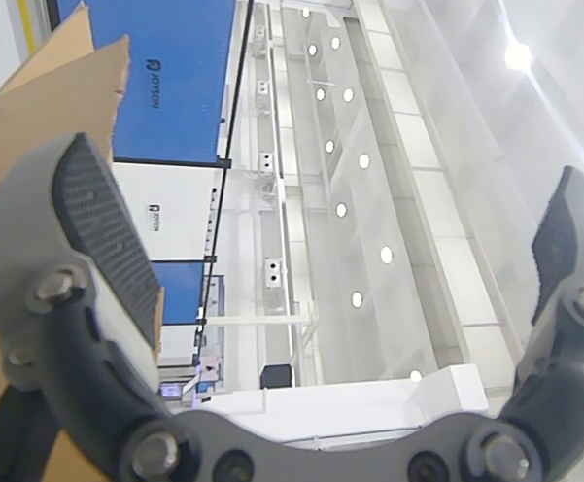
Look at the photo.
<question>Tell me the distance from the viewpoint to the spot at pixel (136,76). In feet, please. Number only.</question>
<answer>9.0</answer>
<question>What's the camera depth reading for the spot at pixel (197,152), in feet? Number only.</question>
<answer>11.0</answer>
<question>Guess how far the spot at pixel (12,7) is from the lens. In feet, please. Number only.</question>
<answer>6.9</answer>
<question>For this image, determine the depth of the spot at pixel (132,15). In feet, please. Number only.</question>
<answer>7.9</answer>
